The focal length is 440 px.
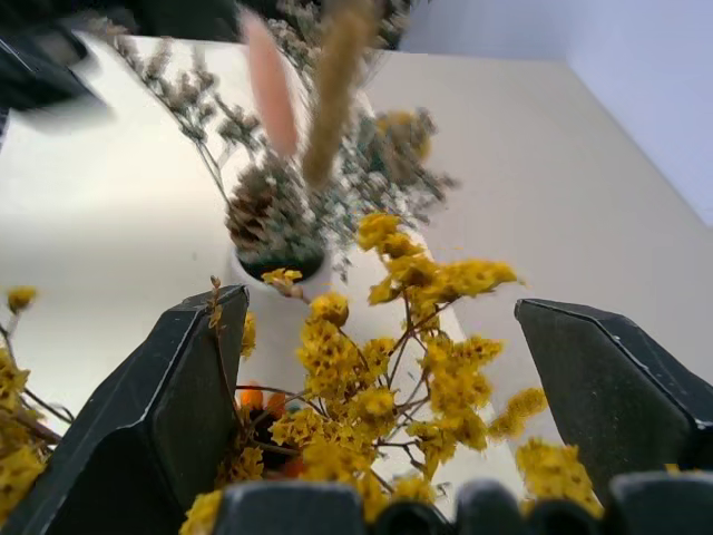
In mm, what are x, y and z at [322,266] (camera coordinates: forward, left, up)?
(288, 19, 0)

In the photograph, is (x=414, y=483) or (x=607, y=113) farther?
(x=607, y=113)

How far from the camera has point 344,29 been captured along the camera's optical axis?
12.6 centimetres

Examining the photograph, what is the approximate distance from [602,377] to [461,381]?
40mm

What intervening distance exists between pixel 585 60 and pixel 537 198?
0.314 metres

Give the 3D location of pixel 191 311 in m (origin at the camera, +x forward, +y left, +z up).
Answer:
(0.078, 0.028, -0.008)

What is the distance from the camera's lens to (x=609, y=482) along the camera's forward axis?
73 millimetres

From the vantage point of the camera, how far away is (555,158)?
2.034 ft

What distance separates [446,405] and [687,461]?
54 millimetres

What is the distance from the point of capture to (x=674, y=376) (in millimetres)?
64

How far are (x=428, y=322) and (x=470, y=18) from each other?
3.311ft

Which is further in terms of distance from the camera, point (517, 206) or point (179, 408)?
point (517, 206)

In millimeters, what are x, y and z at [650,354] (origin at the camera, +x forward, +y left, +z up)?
(68, -47, -14)

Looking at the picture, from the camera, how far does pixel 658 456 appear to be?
62 mm

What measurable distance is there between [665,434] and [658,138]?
67.2 centimetres

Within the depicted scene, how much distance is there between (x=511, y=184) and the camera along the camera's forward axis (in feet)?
1.825

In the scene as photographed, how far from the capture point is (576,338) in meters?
0.081

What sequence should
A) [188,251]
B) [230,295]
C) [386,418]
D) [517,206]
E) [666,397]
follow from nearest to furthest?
1. [666,397]
2. [230,295]
3. [386,418]
4. [188,251]
5. [517,206]

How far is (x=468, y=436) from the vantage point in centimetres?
10.4

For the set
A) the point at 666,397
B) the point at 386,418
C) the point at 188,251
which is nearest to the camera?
the point at 666,397

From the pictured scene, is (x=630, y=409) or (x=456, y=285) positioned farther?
(x=456, y=285)

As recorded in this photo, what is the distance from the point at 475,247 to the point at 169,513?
43.6 centimetres

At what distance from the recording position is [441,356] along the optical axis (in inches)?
4.47
